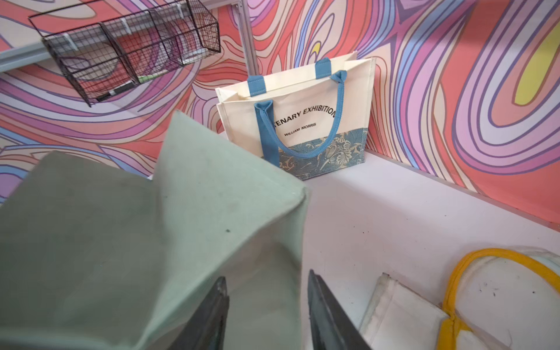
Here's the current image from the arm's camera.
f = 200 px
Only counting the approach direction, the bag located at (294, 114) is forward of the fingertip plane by 38cm.
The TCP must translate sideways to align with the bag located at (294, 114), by 5cm right.
